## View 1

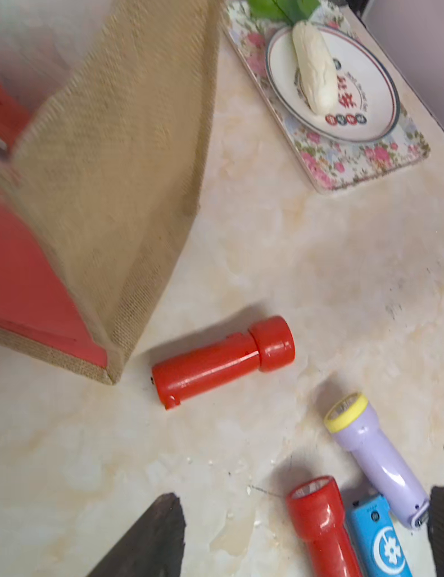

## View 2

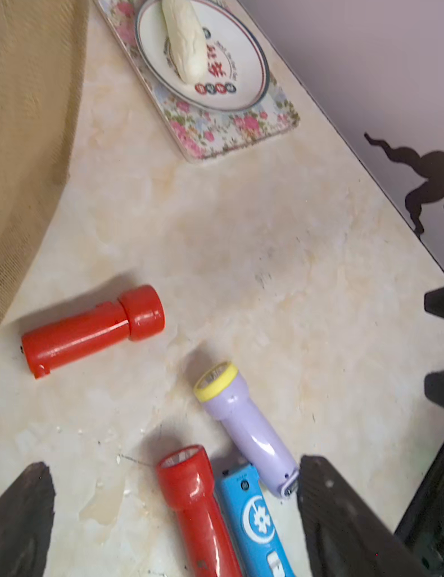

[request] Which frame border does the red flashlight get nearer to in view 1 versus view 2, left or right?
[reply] right
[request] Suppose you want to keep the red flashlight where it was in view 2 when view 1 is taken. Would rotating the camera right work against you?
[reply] no
